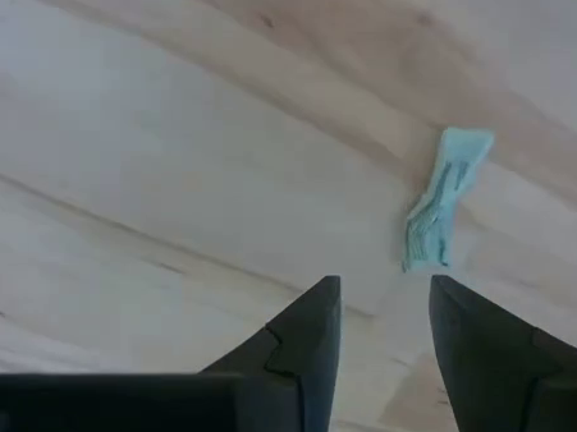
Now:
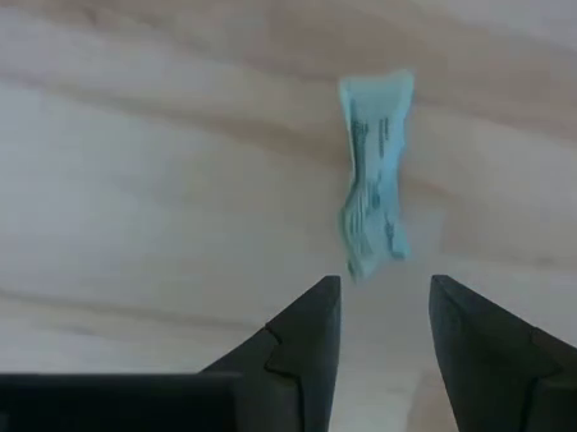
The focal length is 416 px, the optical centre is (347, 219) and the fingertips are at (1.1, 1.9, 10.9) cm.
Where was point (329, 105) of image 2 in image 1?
[424, 140]
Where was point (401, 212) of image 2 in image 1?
[452, 233]
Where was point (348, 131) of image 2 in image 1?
[438, 165]
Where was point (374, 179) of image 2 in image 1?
[444, 205]
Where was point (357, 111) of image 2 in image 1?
[449, 153]
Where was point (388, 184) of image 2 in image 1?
[449, 210]
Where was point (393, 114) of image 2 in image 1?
[472, 160]
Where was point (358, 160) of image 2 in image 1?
[439, 189]
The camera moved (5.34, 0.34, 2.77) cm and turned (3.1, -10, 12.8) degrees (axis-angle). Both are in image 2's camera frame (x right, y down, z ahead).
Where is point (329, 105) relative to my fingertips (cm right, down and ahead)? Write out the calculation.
In image 1: (424, 140)
Lens distortion: small
With the camera's turn undone = (424, 140) rotated by (-3.1, 10, -12.8) degrees = (483, 136)
Disparity in x = 483 - 329 = 154 px
Pixels from centre = 483 - 347 = 136 px
Depth = (focal length · move right - pixels from centre · move ahead) / disparity = (416 · 5.34 - 136 · 2.77) / 154 = (2221.44 - 376.72) / 154 = 1844.72 / 154 = 12.0 cm
Right of the camera = (x - centre x) · depth / focal length = (329 - 347) · 12.0 / 416 = -0.5 cm
Down from the camera = (y - centre y) · depth / focal length = (105 - 219) · 12.0 / 416 = -3.3 cm
From the fingertips = (right, down, depth) - fingertips = (-0.5, -3.3, 12.0) - (1.1, 1.9, 10.9) = (-1.6, -5.2, 1.1) cm
Between the fingers? no
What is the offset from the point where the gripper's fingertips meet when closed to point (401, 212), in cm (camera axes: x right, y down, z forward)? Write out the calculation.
In image 1: (452, 233)
Lens distortion: small
With the camera's turn undone = (452, 233) rotated by (-3.1, 10, -12.8) degrees = (536, 223)
Disparity in x = 536 - 401 = 135 px
Pixels from centre = 536 - 347 = 189 px
Depth = (focal length · move right - pixels from centre · move ahead) / disparity = (416 · 5.34 - 189 · 2.77) / 135 = (2221.44 - 523.53) / 135 = 1697.91 / 135 = 12.6 cm
Right of the camera = (x - centre x) · depth / focal length = (401 - 347) · 12.6 / 416 = 1.6 cm
Down from the camera = (y - centre y) · depth / focal length = (212 - 219) · 12.6 / 416 = -0.2 cm
From the fingertips = (right, down, depth) - fingertips = (1.6, -0.2, 12.6) - (1.1, 1.9, 10.9) = (0.5, -2.1, 1.7) cm
Between the fingers? no
